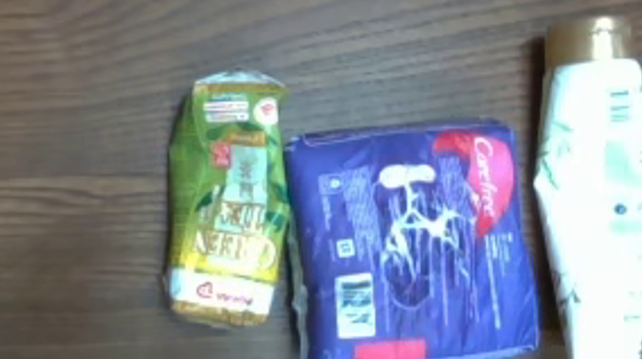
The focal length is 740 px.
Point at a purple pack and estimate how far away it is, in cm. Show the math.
Location: (414, 301)
Edge pixels: (295, 258), (522, 239)
Size in the image = √((522 - 295)² + (258 - 239)²) = 228 px
Actual size ≈ 11.8 cm
Distance from the camera = focal length × actual size / size in the image = 740 × 11.8 / 228 = 38.3 cm
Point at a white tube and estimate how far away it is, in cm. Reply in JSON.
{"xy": [600, 179], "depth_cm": 41.2}
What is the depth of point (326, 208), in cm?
38.1
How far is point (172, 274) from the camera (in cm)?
39.6
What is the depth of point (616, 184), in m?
0.411
